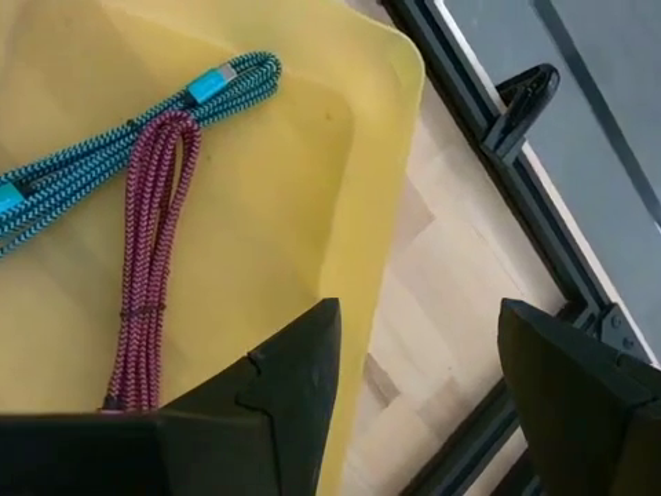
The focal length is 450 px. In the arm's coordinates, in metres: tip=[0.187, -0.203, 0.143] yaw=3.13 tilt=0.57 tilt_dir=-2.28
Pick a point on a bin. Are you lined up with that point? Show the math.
Bin: pixel (65, 64)
Going straight down, the gripper lands at: (297, 297)
Offset right in the image: about -0.115 m
Offset up in the image: about 0.112 m
Image right, in the arm's axes = (cos(yaw), sin(yaw)) = (cos(3.13), sin(3.13)) = (-1.000, 0.012)
Image up, in the arm's axes = (-sin(yaw), cos(yaw)) = (-0.012, -1.000)
Move = offset right * image right + offset up * image up = -0.115 * (-1.000, 0.012) + 0.112 * (-0.012, -1.000) = (0.114, -0.113) m
New position = tip + move = (0.187, -0.203) + (0.114, -0.113) = (0.301, -0.316) m
Length of the move = sqrt(0.114^2 + (-0.113)^2) = 0.161 m
Lined up (within 0.02 m)? 0.161 >= 0.02, so no
